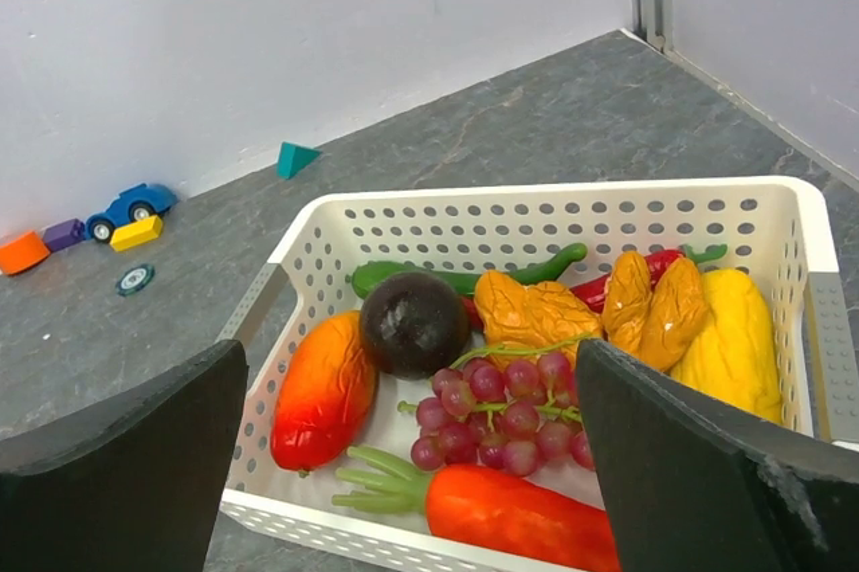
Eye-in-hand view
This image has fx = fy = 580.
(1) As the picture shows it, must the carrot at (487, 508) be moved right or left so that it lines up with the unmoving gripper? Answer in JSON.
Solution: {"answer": "left"}
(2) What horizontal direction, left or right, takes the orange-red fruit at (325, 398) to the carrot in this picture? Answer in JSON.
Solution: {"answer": "right"}
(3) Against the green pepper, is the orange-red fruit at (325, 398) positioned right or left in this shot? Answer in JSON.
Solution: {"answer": "left"}
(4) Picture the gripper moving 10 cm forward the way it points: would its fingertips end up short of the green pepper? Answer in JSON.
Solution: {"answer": true}
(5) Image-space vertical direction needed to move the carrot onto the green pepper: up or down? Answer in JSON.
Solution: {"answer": "up"}
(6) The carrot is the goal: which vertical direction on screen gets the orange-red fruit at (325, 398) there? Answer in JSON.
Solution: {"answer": "down"}
